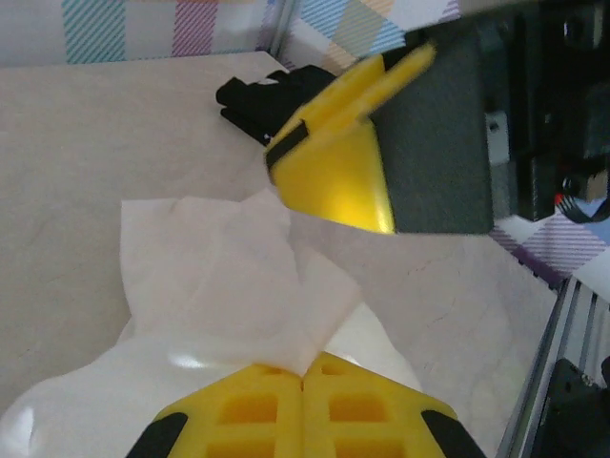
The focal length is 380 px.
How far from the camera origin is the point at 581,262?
2.018 ft

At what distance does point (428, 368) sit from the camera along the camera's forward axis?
15.65 inches

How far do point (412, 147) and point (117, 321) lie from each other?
0.30m

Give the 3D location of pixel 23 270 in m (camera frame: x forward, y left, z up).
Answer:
(0.315, 0.235, -0.034)

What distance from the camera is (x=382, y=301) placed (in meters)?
0.44

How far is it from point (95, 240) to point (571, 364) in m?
0.58

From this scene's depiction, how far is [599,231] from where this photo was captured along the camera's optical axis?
584 mm

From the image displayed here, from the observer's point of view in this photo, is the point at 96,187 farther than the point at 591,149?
Yes

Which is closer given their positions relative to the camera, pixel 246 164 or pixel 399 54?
pixel 399 54

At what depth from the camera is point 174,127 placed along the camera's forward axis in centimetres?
51.2

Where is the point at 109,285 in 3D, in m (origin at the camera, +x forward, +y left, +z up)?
(0.333, 0.171, -0.050)

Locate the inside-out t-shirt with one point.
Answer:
[205, 277]

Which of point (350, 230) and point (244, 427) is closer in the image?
point (244, 427)

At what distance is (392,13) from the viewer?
656mm

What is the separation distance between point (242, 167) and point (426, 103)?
0.43 meters

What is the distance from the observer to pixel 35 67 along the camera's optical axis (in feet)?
1.60

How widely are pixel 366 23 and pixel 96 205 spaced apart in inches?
22.74

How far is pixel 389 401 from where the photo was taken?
0.07m
